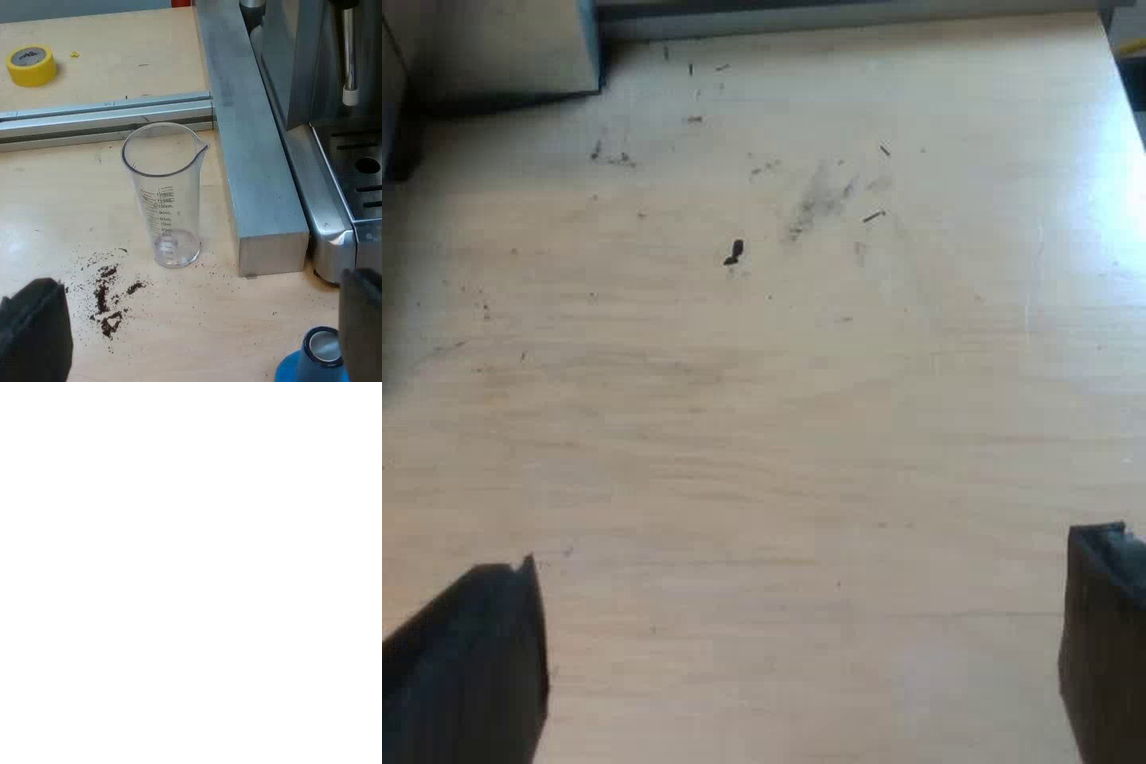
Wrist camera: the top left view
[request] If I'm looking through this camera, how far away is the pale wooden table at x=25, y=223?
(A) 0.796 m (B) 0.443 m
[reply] B
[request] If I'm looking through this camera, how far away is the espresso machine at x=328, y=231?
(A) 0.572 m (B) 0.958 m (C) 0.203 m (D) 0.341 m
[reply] D
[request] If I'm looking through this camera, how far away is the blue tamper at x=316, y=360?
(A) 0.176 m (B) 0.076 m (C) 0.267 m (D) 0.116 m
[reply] C
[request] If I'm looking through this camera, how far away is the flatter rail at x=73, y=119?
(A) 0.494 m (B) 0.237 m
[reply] A
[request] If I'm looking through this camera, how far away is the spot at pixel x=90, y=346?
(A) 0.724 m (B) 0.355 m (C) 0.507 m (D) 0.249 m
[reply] B
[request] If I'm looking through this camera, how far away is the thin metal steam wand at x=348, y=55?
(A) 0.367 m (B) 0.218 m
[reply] A
